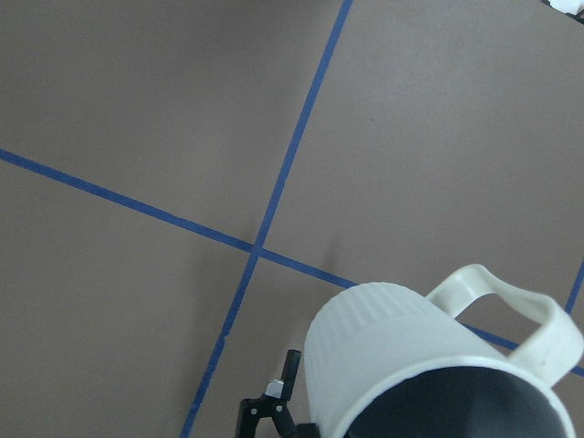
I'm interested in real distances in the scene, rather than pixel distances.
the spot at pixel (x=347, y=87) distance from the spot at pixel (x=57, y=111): 31.1 cm
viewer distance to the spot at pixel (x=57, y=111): 43.9 cm
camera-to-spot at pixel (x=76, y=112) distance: 44.2 cm
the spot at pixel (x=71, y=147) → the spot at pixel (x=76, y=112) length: 3.6 cm
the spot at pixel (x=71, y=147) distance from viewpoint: 44.2 cm
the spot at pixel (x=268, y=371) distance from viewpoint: 47.9 cm
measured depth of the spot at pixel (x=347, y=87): 48.0 cm
